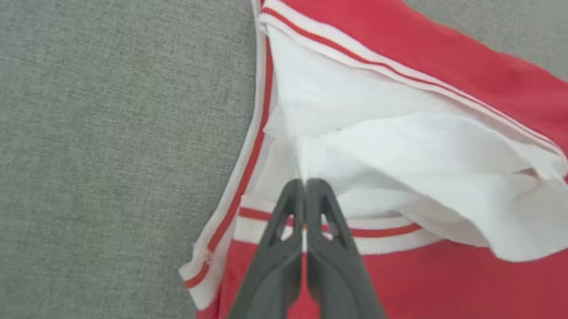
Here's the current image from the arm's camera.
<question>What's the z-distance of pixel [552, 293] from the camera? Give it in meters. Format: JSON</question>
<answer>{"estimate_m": 0.203}</answer>
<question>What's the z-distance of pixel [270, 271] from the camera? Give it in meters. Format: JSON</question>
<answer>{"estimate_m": 0.073}</answer>
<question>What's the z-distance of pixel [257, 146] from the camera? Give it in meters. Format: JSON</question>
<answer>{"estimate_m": 0.162}</answer>
